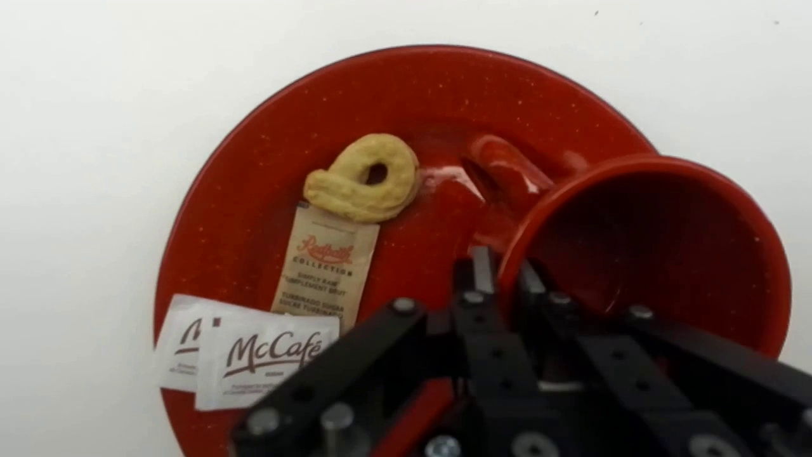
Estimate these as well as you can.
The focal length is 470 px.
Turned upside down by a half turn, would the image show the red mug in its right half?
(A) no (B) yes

A

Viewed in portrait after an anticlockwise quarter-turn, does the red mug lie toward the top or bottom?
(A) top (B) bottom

A

